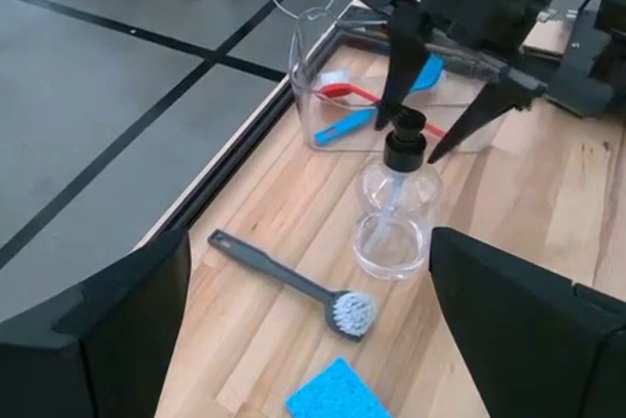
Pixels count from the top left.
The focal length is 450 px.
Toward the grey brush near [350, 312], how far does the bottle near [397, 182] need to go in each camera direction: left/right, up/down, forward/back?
left: 3.1 cm, down: 11.5 cm, forward: 3.7 cm
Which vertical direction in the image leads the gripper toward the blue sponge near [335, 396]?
down
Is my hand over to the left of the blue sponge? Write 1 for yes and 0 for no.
1
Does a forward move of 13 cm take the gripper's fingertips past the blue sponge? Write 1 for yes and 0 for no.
0
